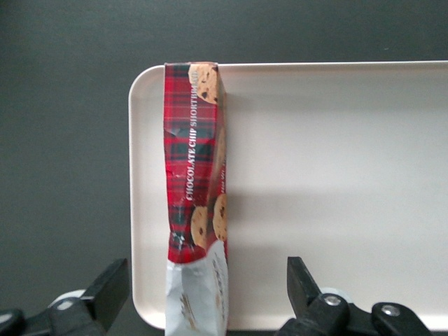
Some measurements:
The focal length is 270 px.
(1) Distance from the end of the fingers to the tray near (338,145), please.
Solution: 17.3 cm
